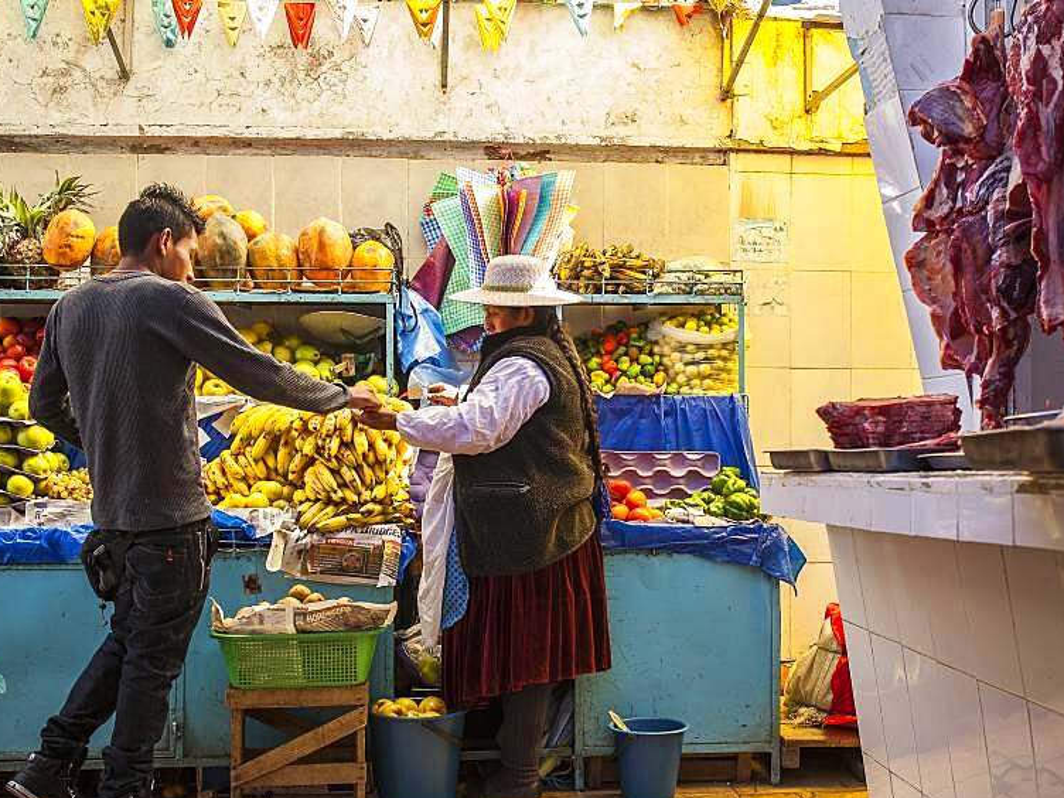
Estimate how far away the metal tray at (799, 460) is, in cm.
354.3
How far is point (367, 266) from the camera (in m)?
6.375
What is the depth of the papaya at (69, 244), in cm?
616.0
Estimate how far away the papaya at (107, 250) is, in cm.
630.5
